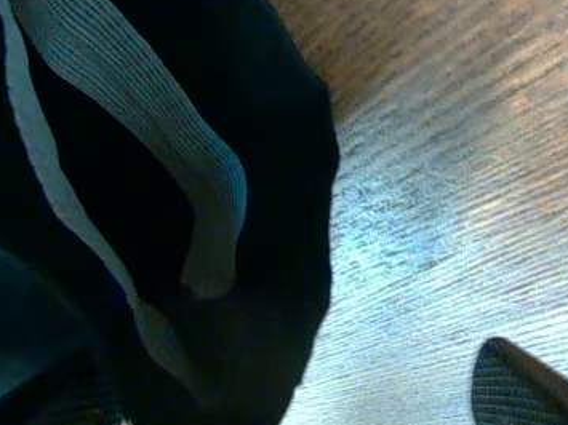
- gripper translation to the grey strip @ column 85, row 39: left: 37 millimetres, up: 55 millimetres and forward: 20 millimetres
